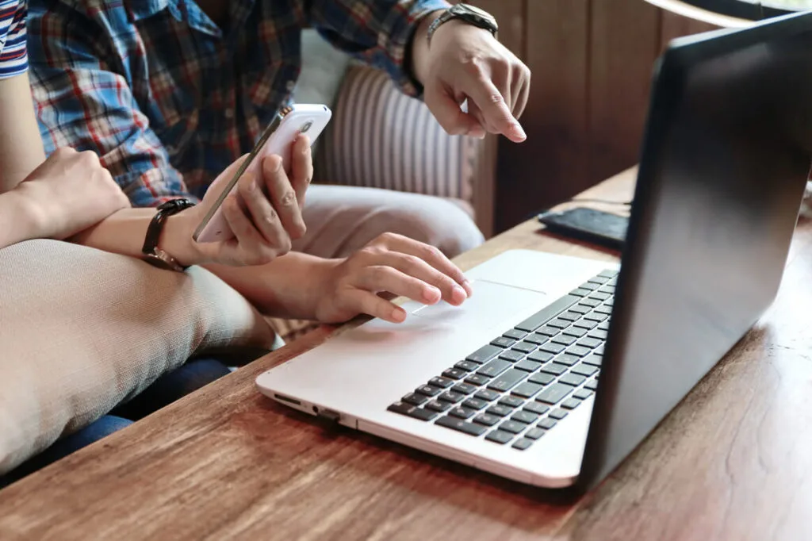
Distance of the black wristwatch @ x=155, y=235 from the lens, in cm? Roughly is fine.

126 cm

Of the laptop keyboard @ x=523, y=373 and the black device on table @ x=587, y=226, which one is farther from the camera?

the black device on table

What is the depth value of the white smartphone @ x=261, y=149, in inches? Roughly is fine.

44 in

